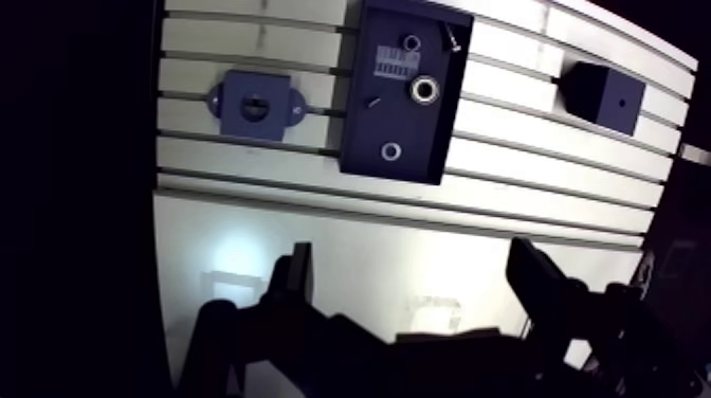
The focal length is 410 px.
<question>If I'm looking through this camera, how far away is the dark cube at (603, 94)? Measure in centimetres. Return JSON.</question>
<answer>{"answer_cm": 40.4}</answer>
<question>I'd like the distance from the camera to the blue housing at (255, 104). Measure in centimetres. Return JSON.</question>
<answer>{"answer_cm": 46.3}</answer>
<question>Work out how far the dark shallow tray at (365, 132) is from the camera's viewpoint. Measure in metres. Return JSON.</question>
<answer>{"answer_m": 0.481}</answer>
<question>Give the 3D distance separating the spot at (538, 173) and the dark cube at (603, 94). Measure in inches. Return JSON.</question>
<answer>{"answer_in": 6.0}</answer>
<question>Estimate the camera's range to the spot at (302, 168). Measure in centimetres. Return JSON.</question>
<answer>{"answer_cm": 50.3}</answer>
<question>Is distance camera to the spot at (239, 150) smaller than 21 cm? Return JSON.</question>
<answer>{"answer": false}</answer>
